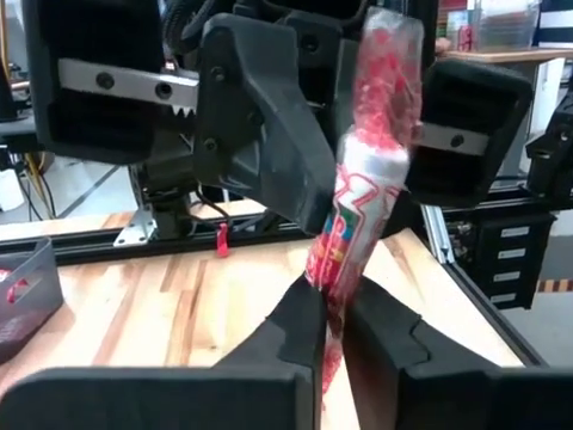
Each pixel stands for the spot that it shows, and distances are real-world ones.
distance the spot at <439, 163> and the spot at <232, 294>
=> about 349mm
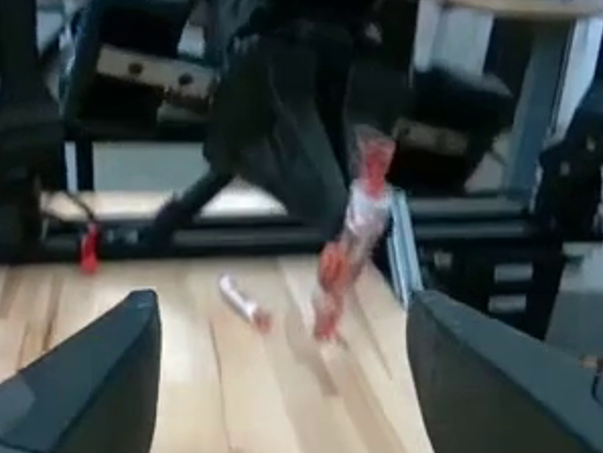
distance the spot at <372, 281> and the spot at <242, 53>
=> about 442mm
